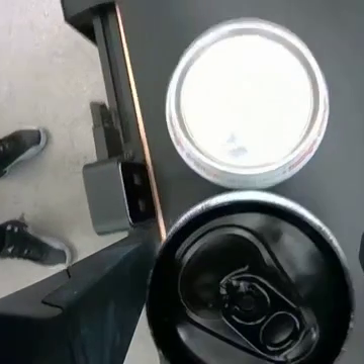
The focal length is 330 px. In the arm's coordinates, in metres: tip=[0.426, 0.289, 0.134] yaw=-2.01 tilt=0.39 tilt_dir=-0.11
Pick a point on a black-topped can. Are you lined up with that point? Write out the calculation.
Black-topped can: at (247, 288)
Spot straight below the gripper: (259, 238)
Error right in the image ≈ -0.002 m
Error up in the image ≈ -0.009 m
Image right, in the arm's axes = (cos(yaw), sin(yaw)) = (cos(-2.01), sin(-2.01)) = (-0.425, -0.905)
Image up, in the arm's axes = (-sin(yaw), cos(yaw)) = (0.905, -0.425)
Move = error right · image right + error up · image up = -0.002 · (-0.425, -0.905) + (-0.009) · (0.905, -0.425) = (-0.007, 0.006) m
New position = tip + move = (0.426, 0.289) + (-0.007, 0.006) = (0.419, 0.295) m
Distance to move = √((-0.007)² + 0.006²) = 0.009 m
Lined up (within 0.02 m)? 0.009 < 0.02, so yes
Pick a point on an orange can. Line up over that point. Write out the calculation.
Orange can: at (247, 106)
Spot straight below the gripper: (259, 238)
Error right in the image ≈ -0.006 m
Error up in the image ≈ 0.048 m
Image right, in the arm's axes = (cos(yaw), sin(yaw)) = (cos(-2.01), sin(-2.01)) = (-0.425, -0.905)
Image up, in the arm's axes = (-sin(yaw), cos(yaw)) = (0.905, -0.425)
Move = error right · image right + error up · image up = -0.006 · (-0.425, -0.905) + 0.048 · (0.905, -0.425) = (0.046, -0.015) m
New position = tip + move = (0.426, 0.289) + (0.046, -0.015) = (0.472, 0.274) m
Distance to move = √(0.046² + (-0.015)²) = 0.048 m
Lined up already (within 0.02 m)? 0.048 ≥ 0.02, so no
